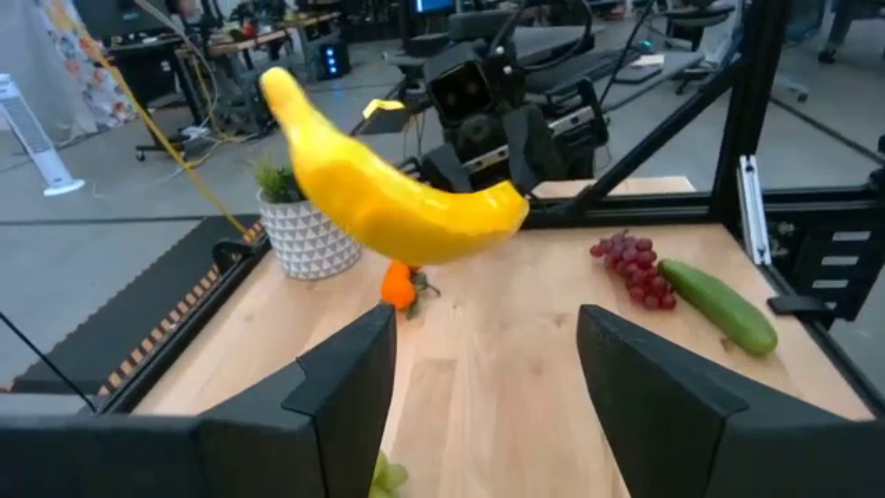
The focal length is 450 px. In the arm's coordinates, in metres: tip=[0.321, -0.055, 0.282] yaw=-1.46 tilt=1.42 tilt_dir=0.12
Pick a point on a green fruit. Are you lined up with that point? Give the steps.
Green fruit: pixel (394, 476)
Spot straight below the gripper: below the image
Offset right in the image ≈ -0.074 m
Offset up in the image ≈ 0.141 m
Image right, in the arm's axes = (cos(yaw), sin(yaw)) = (cos(-1.46), sin(-1.46)) = (0.111, -0.994)
Image up, in the arm's axes = (-sin(yaw), cos(yaw)) = (0.994, 0.111)
Move = offset right × image right + offset up × image up = -0.074 × (0.111, -0.994) + 0.141 × (0.994, 0.111) = (0.132, 0.089) m
Goal = tip + move = (0.321, -0.055) + (0.132, 0.089) = (0.453, 0.034) m
Length of the move = √(0.132² + 0.089²) = 0.159 m
Lined up (within 0.02 m)? 0.159 ≥ 0.02, so no
